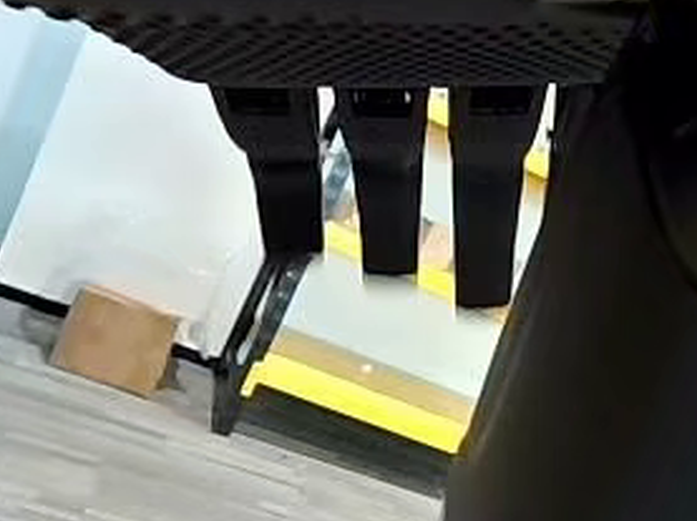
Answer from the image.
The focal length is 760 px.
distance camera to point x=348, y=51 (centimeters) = 8
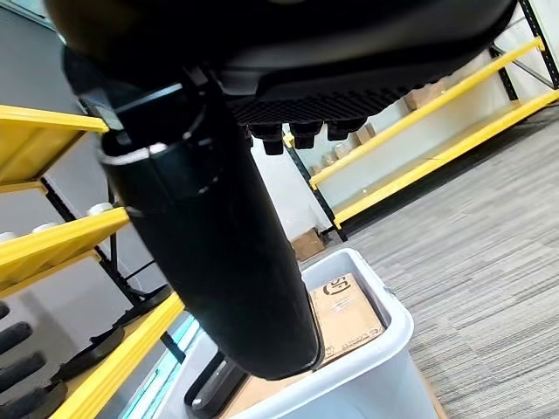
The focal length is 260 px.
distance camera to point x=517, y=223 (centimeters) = 111
